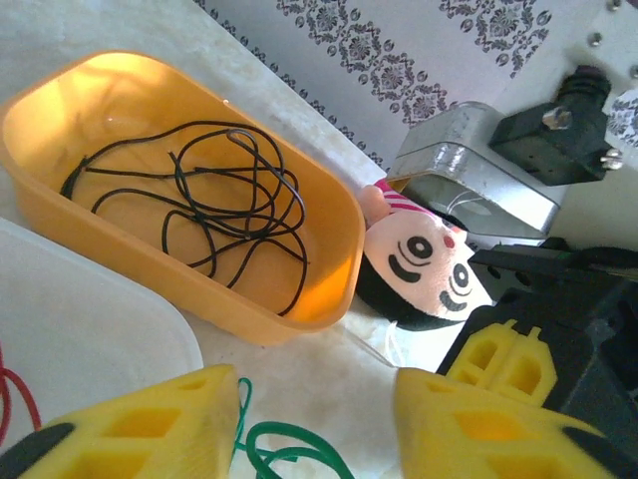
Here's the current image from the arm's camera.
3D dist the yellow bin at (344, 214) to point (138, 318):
19.3 centimetres
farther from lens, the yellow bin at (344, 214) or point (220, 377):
The yellow bin at (344, 214)
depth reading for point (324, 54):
55.7 centimetres
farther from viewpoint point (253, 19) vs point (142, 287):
Point (253, 19)
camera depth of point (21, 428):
19.8 centimetres
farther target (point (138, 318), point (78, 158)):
Point (78, 158)
